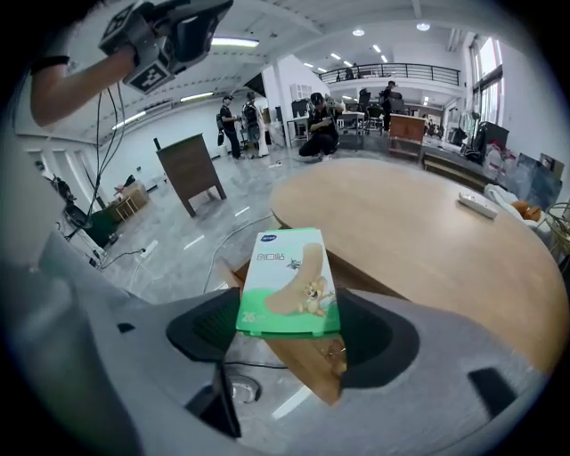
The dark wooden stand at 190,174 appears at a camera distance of one hundred ten centimetres.
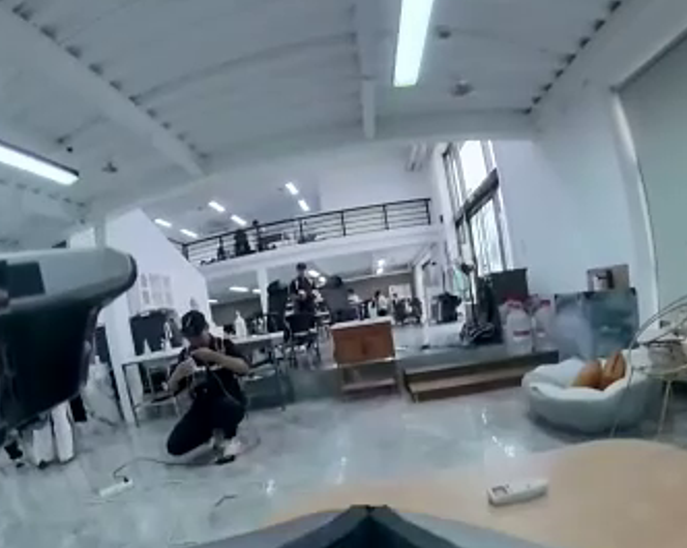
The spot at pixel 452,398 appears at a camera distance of two hundred fifty-one centimetres.
